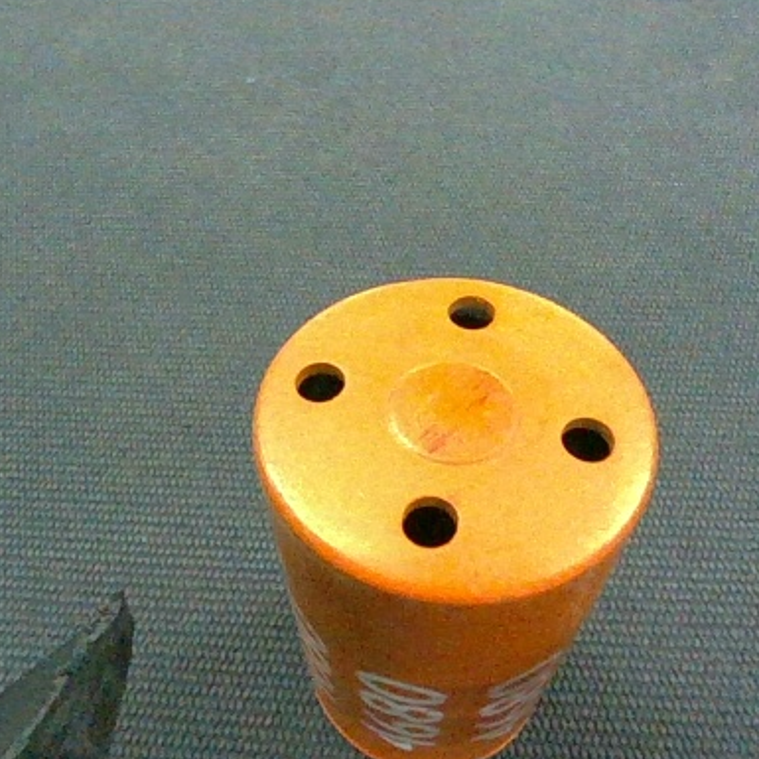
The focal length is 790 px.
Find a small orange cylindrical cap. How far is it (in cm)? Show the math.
Pixel: (456, 519)
Endpoints: (255, 416), (593, 600)
Size in pixels = √((593 - 255)² + (600 - 416)²) = 385 px
Actual size ≈ 4.2 cm
Depth = focal length × actual size / size in pixels = 790 × 4.2 / 385 = 8.6 cm
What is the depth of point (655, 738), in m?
0.143
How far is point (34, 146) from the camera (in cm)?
26.2
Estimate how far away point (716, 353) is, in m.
0.199
